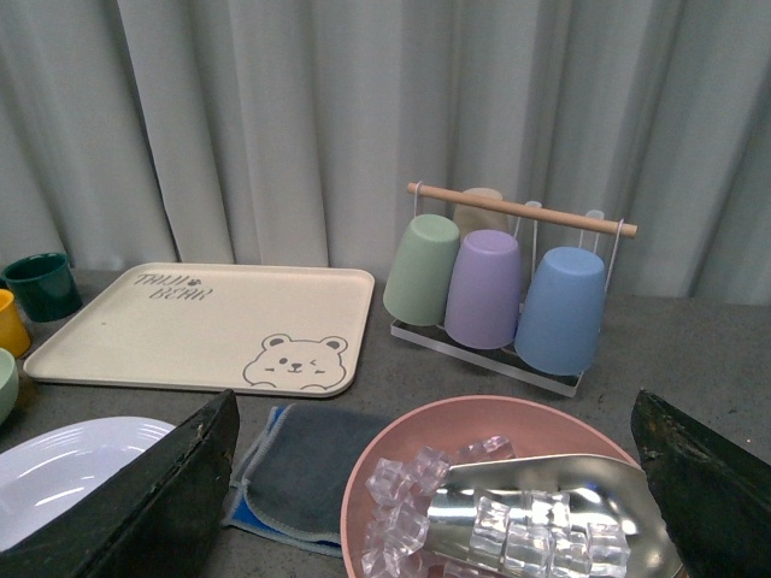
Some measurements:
For a straight-on approach to the plate seen at x=52, y=470, shift the end effector 12 inches to the left and 10 inches down.
Along where the gripper points, the separation between its tips and the plate seen at x=52, y=470 is 8 inches.
